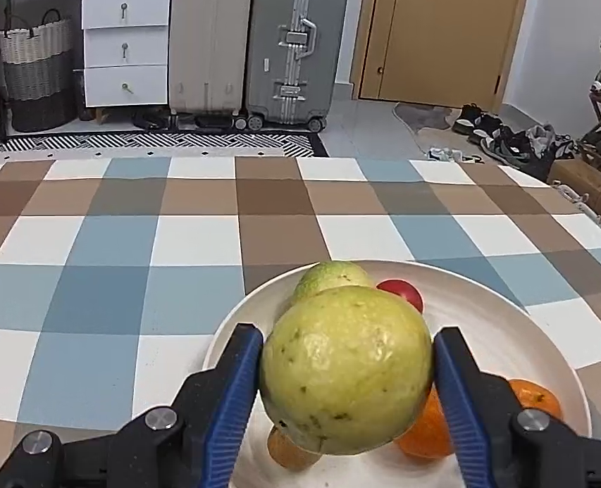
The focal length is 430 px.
pixel (x=437, y=379) depth estimate: 107mm
Euclidean distance pixel (x=67, y=163) to pixel (x=196, y=249): 243mm
greater camera distance (pixel (x=196, y=249), pixel (x=69, y=116)): pixel (x=69, y=116)
